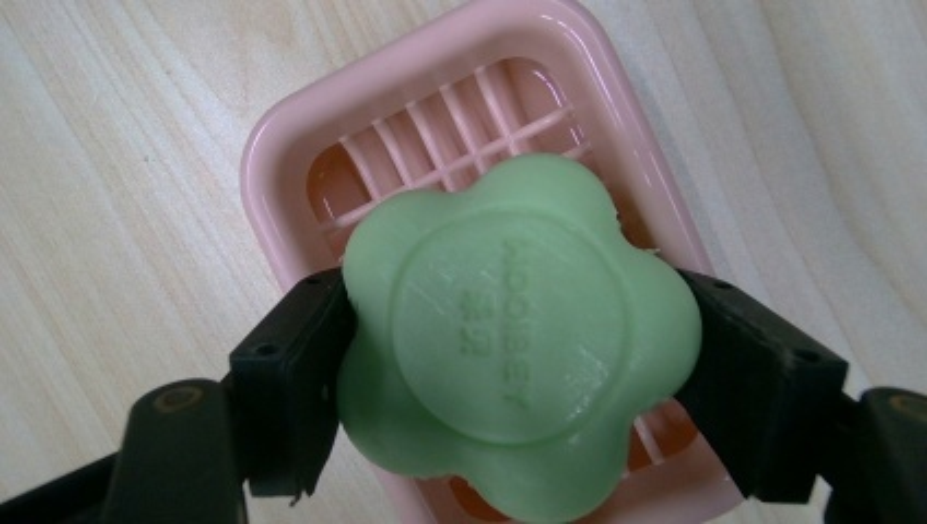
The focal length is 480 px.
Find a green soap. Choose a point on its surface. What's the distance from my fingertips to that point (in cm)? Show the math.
Where the fingertips would meet: pixel (500, 289), depth: about 11.2 cm
Green soap: pixel (530, 322), depth: about 6.9 cm
Forward = object depth - fingertip depth = 6.9 - 11.2 = -4.3 cm
Right of the fingertips: about 0.1 cm
Down from the fingertips: about 0.2 cm
Distance = sqrt(forward^2 + right^2 + down^2) = sqrt((-4.3)^2 + 0.1^2 + 0.2^2) = 4.3 cm
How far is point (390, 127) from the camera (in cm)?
11.3
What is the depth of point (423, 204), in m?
0.074
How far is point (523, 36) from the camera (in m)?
0.097
